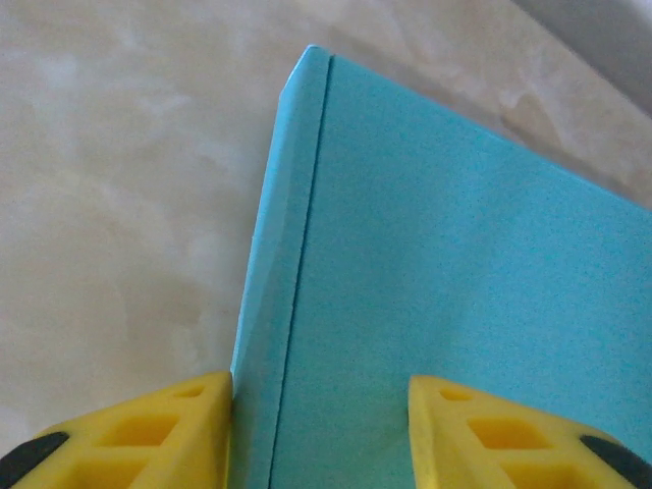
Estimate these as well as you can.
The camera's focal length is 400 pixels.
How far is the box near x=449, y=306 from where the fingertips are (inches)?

1.8

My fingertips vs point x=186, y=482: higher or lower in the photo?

higher

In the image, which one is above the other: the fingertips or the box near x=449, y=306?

the box near x=449, y=306

